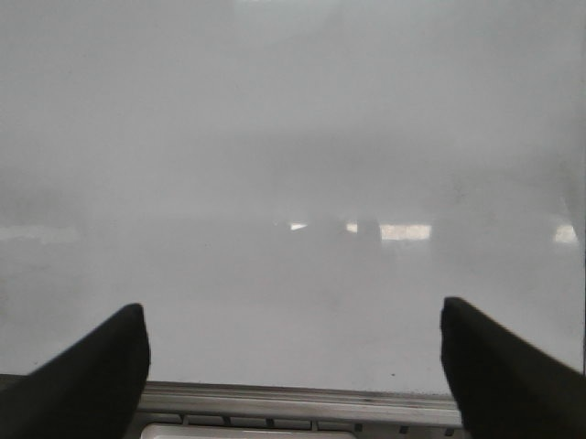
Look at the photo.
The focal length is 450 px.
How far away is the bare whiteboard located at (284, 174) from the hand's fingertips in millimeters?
177 mm.

